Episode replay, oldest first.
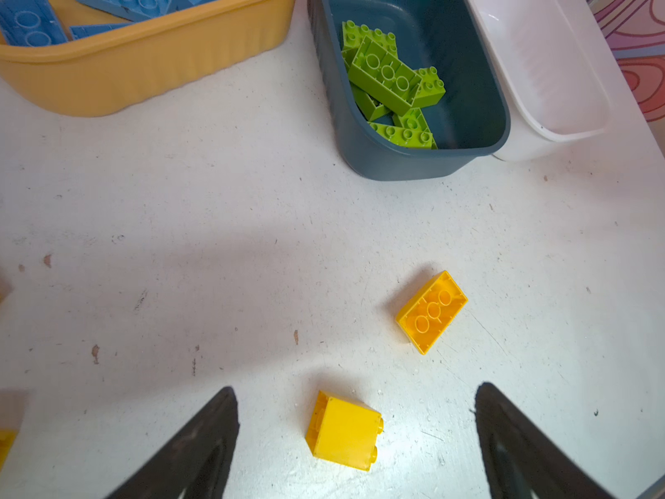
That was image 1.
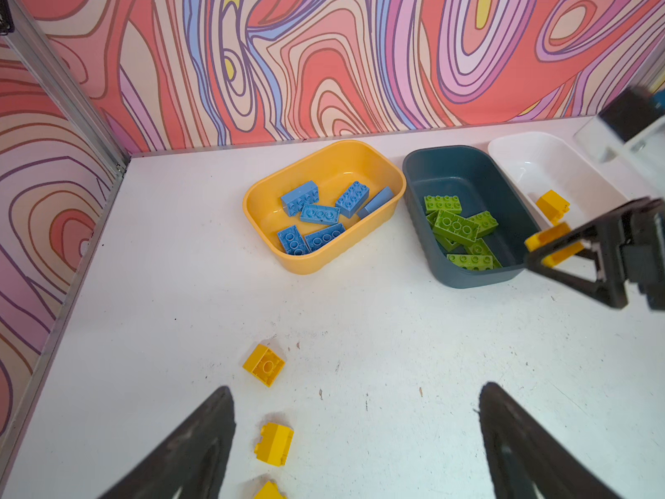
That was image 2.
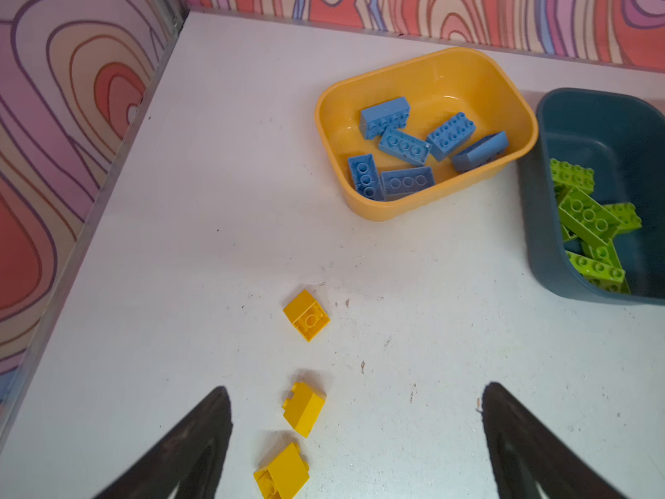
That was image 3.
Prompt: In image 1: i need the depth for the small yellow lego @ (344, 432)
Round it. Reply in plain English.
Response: The z-distance from the camera to the small yellow lego @ (344, 432) is 18 cm.

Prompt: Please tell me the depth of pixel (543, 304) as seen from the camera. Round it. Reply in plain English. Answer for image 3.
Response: Looking through the camera, pixel (543, 304) is about 31 cm away.

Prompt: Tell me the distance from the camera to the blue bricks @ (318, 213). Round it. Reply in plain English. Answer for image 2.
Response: Seen from the camera, the blue bricks @ (318, 213) lie at a depth of 48 cm.

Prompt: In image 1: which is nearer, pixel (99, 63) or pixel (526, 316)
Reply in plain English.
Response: Measured from the camera, the closer of pixel (99, 63) and pixel (526, 316) is pixel (99, 63).

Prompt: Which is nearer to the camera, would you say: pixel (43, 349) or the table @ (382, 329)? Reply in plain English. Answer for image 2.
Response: Of the table @ (382, 329) and pixel (43, 349), the one nearer the lens is the table @ (382, 329).

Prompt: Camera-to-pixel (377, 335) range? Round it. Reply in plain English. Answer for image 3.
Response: By my estimate, pixel (377, 335) is 30 cm from the camera.

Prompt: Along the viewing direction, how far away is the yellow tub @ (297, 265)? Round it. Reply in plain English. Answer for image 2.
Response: The yellow tub @ (297, 265) has a depth from the camera of 39 cm.

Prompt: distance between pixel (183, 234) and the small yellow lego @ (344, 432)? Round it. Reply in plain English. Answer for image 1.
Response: A straight line from pixel (183, 234) to the small yellow lego @ (344, 432) would be 17 cm long.

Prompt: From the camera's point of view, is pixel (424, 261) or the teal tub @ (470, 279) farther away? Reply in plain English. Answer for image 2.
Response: For the teal tub @ (470, 279) versus pixel (424, 261), the deeper object is pixel (424, 261).

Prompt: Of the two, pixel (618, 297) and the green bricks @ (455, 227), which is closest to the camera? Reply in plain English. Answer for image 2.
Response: Between the green bricks @ (455, 227) and pixel (618, 297), the nearer to the camera turns out to be pixel (618, 297).

